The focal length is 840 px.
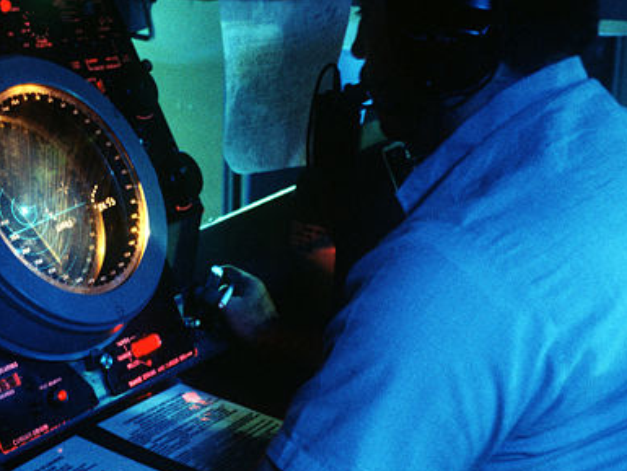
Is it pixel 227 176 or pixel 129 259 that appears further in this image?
pixel 227 176

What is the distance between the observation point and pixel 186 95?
186cm

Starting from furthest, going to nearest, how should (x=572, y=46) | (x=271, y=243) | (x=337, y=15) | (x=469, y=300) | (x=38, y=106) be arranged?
1. (x=271, y=243)
2. (x=337, y=15)
3. (x=38, y=106)
4. (x=572, y=46)
5. (x=469, y=300)

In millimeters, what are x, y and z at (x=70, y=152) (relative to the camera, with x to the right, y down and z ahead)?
(-364, -125, 1236)

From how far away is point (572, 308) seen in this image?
0.77 meters

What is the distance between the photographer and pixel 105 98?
1262 millimetres

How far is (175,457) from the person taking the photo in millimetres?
1040

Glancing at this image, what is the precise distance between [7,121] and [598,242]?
0.78m

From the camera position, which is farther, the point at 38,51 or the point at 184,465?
the point at 38,51

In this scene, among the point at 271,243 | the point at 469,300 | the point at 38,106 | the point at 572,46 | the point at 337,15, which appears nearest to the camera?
the point at 469,300

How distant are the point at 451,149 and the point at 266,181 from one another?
1.02 metres

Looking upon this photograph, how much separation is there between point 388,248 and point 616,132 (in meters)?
0.29

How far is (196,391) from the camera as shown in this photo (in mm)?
1231

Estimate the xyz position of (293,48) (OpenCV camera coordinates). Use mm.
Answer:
(-38, -357, 1610)

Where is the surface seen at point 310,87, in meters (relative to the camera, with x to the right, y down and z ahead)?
(-0.01, -0.29, 1.68)

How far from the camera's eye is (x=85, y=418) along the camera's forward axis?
3.69 feet

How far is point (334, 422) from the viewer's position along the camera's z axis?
76 centimetres

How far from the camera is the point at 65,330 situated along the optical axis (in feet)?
3.50

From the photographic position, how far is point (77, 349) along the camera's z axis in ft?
3.70

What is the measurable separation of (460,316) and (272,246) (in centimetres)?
116

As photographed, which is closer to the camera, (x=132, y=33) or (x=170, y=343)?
(x=170, y=343)

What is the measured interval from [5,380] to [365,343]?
53cm

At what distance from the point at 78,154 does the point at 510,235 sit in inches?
28.2
